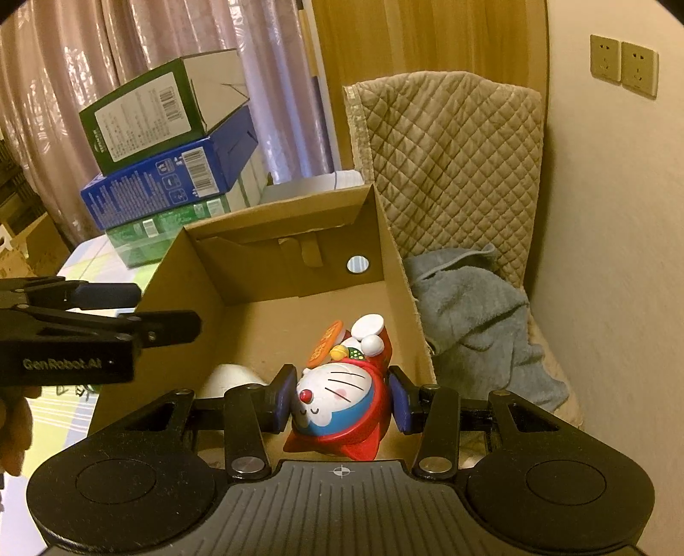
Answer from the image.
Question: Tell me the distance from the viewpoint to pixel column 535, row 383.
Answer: ~537 mm

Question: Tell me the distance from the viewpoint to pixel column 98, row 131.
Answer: ~332 mm

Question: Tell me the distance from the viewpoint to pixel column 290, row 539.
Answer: ~39 mm

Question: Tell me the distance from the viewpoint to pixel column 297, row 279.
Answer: ~371 mm

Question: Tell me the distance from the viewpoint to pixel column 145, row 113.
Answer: ~330 mm

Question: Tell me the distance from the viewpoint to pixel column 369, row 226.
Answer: ~330 mm

